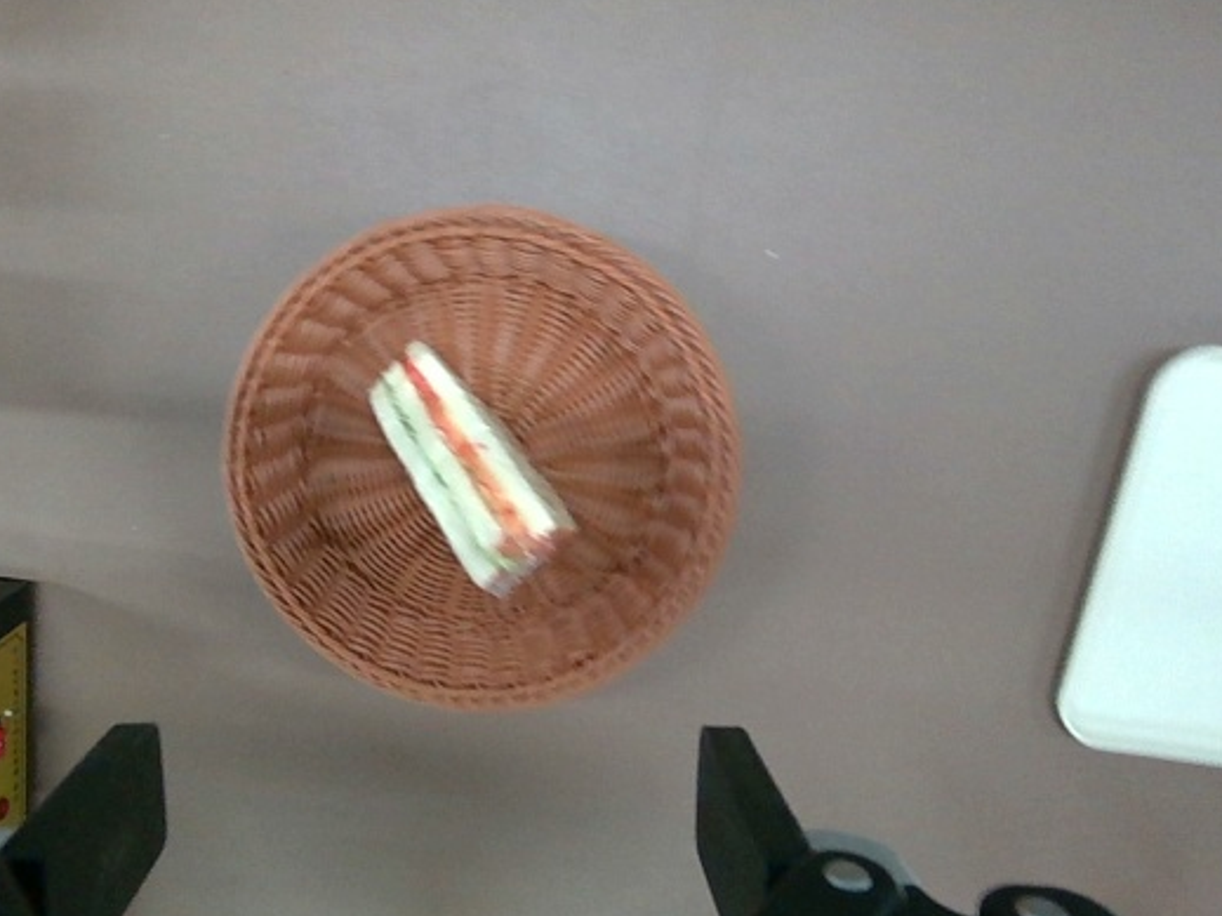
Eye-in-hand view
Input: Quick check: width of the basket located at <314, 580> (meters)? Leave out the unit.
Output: 0.289
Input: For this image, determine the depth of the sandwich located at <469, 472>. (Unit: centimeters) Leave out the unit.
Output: 47.7
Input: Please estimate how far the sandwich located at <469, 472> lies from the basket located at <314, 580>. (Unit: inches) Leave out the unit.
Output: 5.7
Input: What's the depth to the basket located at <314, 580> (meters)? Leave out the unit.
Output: 0.557
